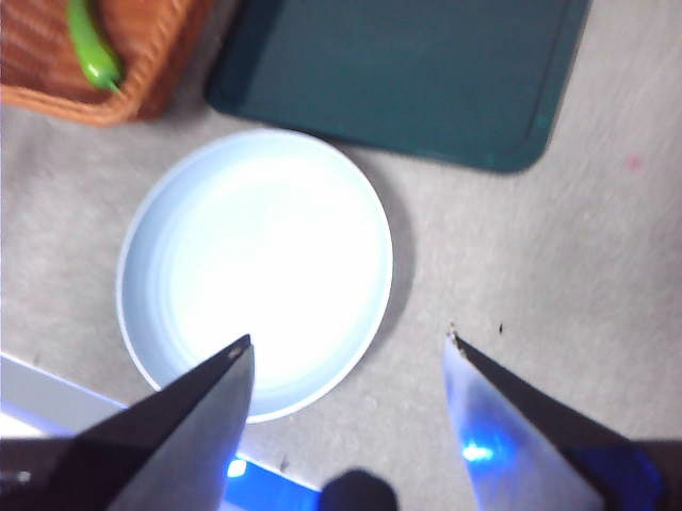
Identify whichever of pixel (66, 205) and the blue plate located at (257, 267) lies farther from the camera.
pixel (66, 205)
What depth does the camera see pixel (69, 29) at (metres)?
0.413m
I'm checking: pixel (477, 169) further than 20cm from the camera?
yes
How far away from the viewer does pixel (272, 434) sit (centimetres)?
31.7cm
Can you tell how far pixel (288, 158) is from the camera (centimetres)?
35.9cm
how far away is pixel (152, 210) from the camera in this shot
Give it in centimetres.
37.7cm
